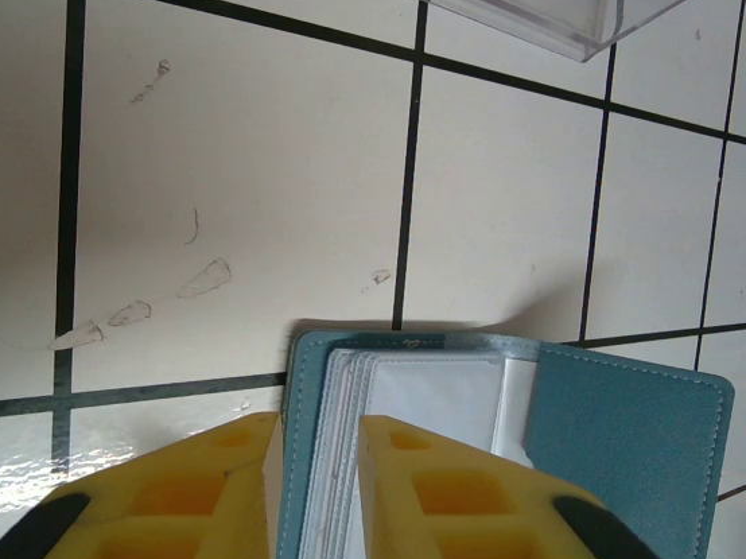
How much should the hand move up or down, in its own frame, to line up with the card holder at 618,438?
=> down 6.3 centimetres
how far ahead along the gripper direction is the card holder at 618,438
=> roughly 6.1 centimetres
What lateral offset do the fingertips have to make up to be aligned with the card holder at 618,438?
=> right 10.0 centimetres
